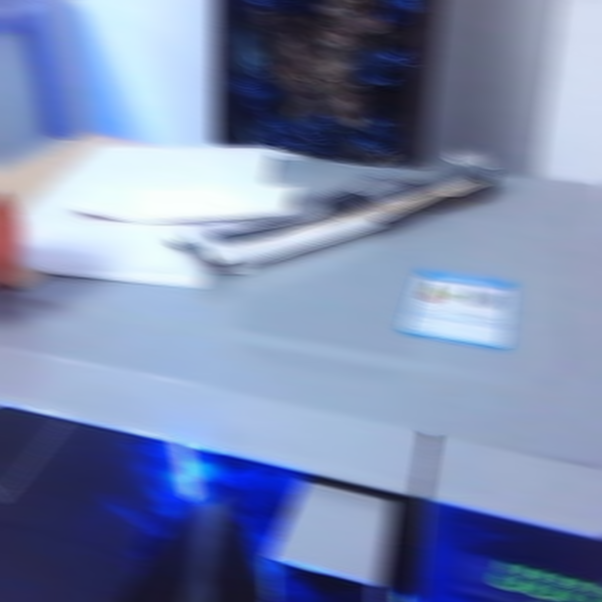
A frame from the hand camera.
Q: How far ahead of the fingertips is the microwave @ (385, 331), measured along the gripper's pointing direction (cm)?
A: 18.8 cm
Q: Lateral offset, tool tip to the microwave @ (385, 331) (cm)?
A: right: 5.7 cm
